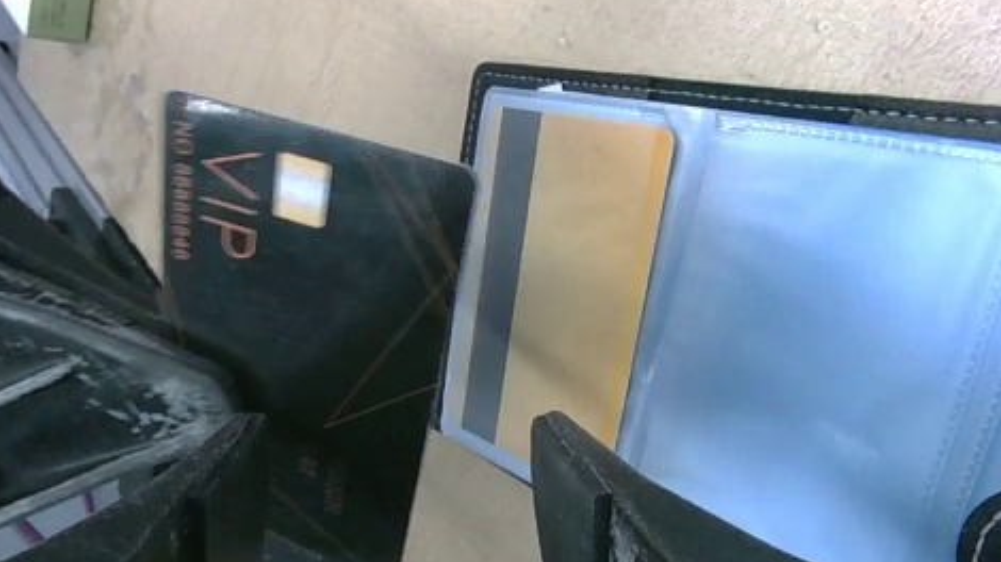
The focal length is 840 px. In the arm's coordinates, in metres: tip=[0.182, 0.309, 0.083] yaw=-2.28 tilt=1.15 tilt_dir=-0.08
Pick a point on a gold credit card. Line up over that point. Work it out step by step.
Gold credit card: pixel (573, 184)
Where the gripper would land: (399, 427)
Gap right in the picture ≈ -0.013 m (measured in the arm's xy plane; from this camera angle, the point appears right of the landing spot)
Gap up in the picture ≈ 0.048 m
Picture right, in the arm's axes = (cos(yaw), sin(yaw)) = (cos(-2.28), sin(-2.28)) = (-0.651, -0.759)
Picture up, in the arm's axes = (-sin(yaw), cos(yaw)) = (0.759, -0.651)
Move = gap right · picture right + gap up · picture up = -0.013 · (-0.651, -0.759) + 0.048 · (0.759, -0.651) = (0.045, -0.021) m
Target = tip + move = (0.182, 0.309) + (0.045, -0.021) = (0.227, 0.288) m
Distance to move = √(0.045² + (-0.021)²) = 0.050 m
Lined up already (within 0.02 m)? 0.050 ≥ 0.02, so no
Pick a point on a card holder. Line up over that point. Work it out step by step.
Card holder: pixel (852, 360)
Where the gripper would land: (399, 427)
Gap right in the picture ≈ 0.051 m
Gap up in the picture ≈ 0.012 m
Picture right, in the arm's axes = (cos(yaw), sin(yaw)) = (cos(-2.28), sin(-2.28)) = (-0.651, -0.759)
Picture up, in the arm's axes = (-sin(yaw), cos(yaw)) = (0.759, -0.651)
Move = gap right · picture right + gap up · picture up = 0.051 · (-0.651, -0.759) + 0.012 · (0.759, -0.651) = (-0.024, -0.047) m
Target = tip + move = (0.182, 0.309) + (-0.024, -0.047) = (0.158, 0.262) m
Distance to move = √((-0.024)² + (-0.047)²) = 0.053 m
Lined up already (within 0.02 m)? 0.053 ≥ 0.02, so no
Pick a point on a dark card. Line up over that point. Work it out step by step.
Dark card: pixel (314, 241)
Where the gripper would land: (399, 427)
Gap right in the picture ≈ 0.002 m
Gap up in the picture ≈ 0.032 m
Picture right, in the arm's axes = (cos(yaw), sin(yaw)) = (cos(-2.28), sin(-2.28)) = (-0.651, -0.759)
Picture up, in the arm's axes = (-sin(yaw), cos(yaw)) = (0.759, -0.651)
Move = gap right · picture right + gap up · picture up = 0.002 · (-0.651, -0.759) + 0.032 · (0.759, -0.651) = (0.023, -0.022) m
Target = tip + move = (0.182, 0.309) + (0.023, -0.022) = (0.205, 0.287) m
Distance to move = √(0.023² + (-0.022)²) = 0.032 m
Lined up already (within 0.02 m)? 0.032 ≥ 0.02, so no
